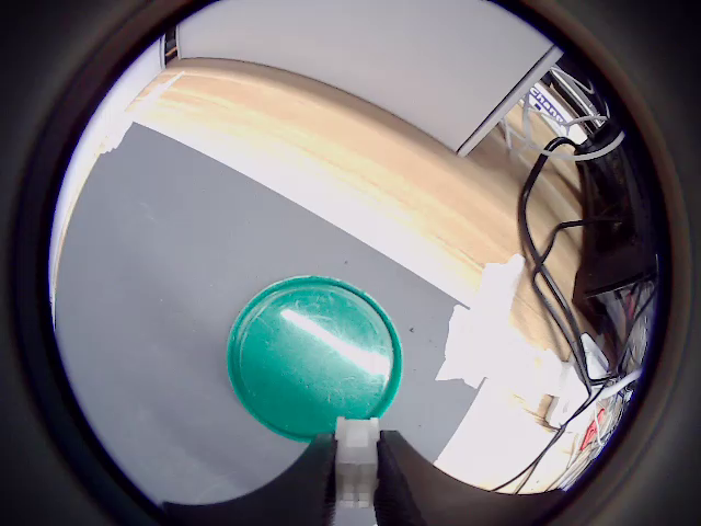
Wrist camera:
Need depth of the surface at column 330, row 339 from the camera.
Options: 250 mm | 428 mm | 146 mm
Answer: 146 mm
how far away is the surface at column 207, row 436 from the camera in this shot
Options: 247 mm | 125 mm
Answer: 125 mm
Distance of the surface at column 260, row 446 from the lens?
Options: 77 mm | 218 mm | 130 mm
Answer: 130 mm
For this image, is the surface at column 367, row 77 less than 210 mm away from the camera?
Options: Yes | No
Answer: Yes
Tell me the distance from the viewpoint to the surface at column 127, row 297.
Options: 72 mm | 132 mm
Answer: 132 mm
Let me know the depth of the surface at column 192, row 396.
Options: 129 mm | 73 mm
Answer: 129 mm
